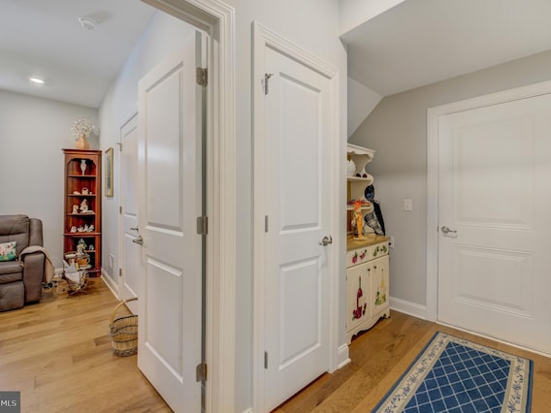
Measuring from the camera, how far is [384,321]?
8.81 ft

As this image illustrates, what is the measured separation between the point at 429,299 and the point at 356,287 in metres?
0.98

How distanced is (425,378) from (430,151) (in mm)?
1965

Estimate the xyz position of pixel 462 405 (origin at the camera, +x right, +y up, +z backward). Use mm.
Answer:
(1076, -1155, -1595)

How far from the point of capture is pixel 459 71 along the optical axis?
2.46 meters

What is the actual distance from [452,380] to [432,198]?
1.55 metres

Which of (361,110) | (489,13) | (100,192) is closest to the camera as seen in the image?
(489,13)

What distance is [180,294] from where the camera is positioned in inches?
54.8

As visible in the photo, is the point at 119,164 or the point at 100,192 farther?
the point at 100,192

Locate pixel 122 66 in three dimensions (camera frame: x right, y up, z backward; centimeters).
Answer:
(-179, 163, -303)

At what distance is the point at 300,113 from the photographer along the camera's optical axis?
5.38 ft

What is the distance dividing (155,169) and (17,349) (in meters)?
1.95

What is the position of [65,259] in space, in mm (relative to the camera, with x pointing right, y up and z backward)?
(-3120, -785, -3813)

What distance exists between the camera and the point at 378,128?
3.08m

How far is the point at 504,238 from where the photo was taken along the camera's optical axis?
2331mm

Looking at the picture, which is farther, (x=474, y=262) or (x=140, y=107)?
(x=474, y=262)

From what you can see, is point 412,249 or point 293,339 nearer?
point 293,339

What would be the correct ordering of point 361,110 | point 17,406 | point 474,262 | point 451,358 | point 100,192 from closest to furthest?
1. point 17,406
2. point 451,358
3. point 474,262
4. point 361,110
5. point 100,192

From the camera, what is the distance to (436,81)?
2656mm

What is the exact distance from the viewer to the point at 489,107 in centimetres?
239

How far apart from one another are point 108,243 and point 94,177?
1.21 metres

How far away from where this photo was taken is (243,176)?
134cm

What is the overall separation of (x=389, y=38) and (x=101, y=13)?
2.30 metres
